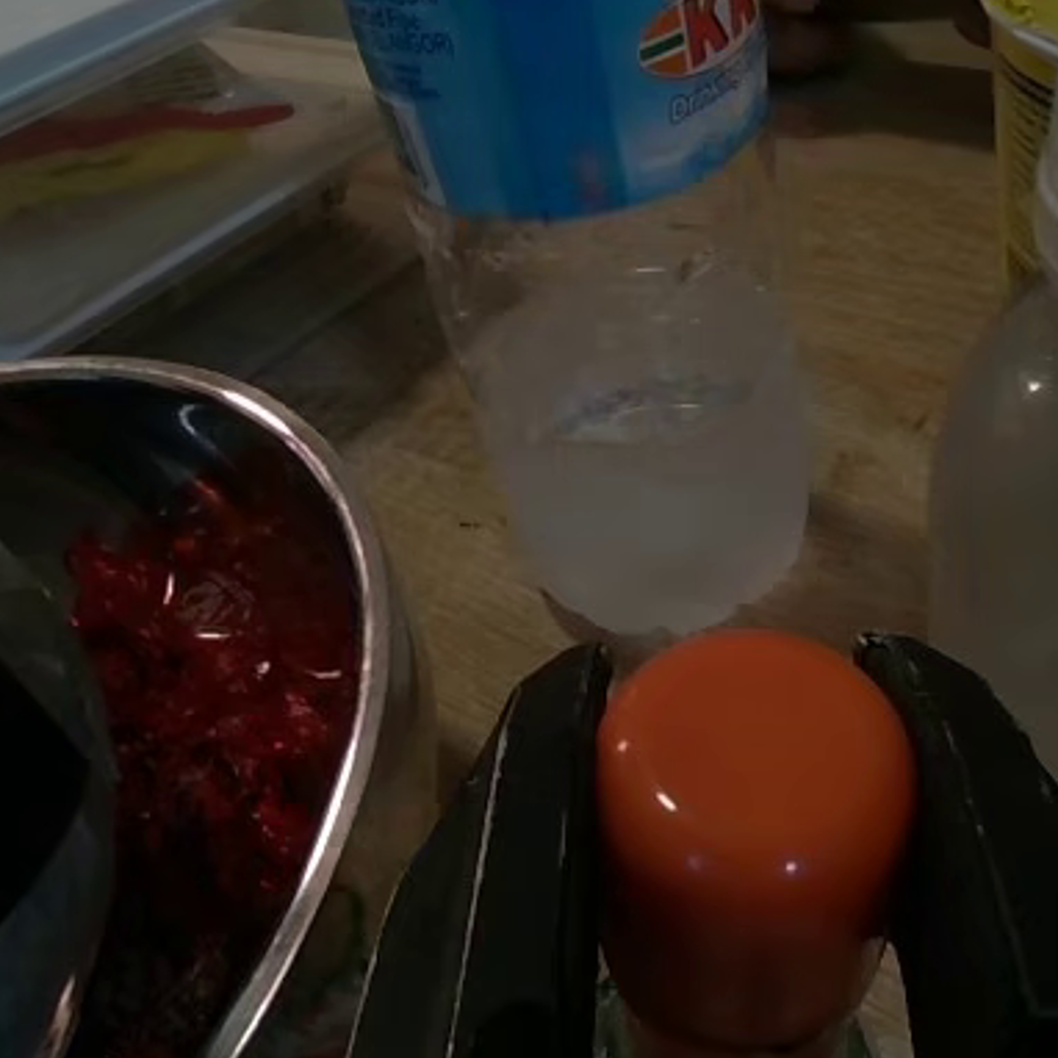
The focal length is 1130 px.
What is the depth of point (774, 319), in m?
0.23
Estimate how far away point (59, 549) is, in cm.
23.4
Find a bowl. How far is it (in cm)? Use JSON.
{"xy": [70, 452], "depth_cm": 22.8}
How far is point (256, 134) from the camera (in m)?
0.37
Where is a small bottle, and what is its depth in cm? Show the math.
Position in the image: (754, 763)
Endpoints: (607, 894), (887, 894)
Span in pixels = 887 - 607 = 280 px
Actual span ≈ 2.0 cm
Distance = focal length × actual span / span in pixels = 1130 × 2.0 / 280 = 8.1 cm
